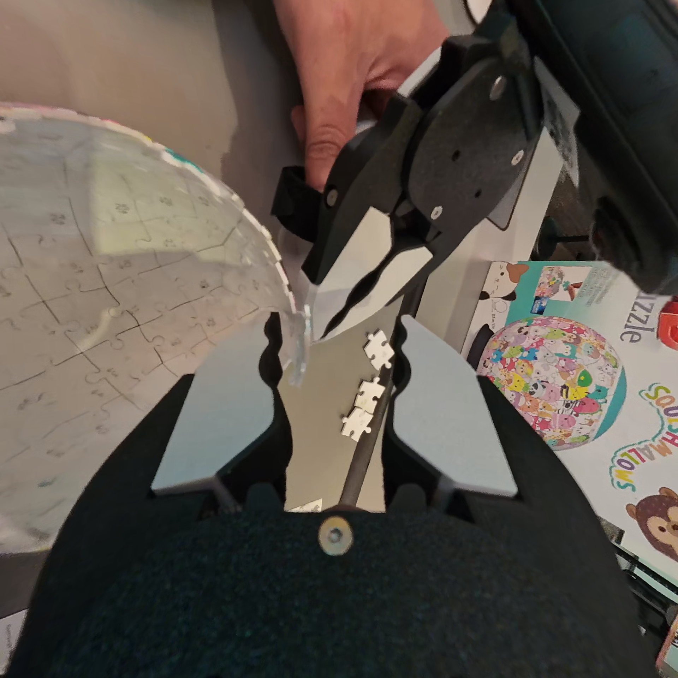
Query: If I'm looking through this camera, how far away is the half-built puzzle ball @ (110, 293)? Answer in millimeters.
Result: Maybe 149 millimeters.
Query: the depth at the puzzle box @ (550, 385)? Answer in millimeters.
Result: Approximately 250 millimeters.
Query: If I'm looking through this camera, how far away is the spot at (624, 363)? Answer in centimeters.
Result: Its depth is about 21.4 centimeters.
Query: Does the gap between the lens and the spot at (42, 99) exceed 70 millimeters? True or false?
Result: True.
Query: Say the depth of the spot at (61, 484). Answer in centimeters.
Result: I'd say 10.6 centimeters.
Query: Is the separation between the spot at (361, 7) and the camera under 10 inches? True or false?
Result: True.
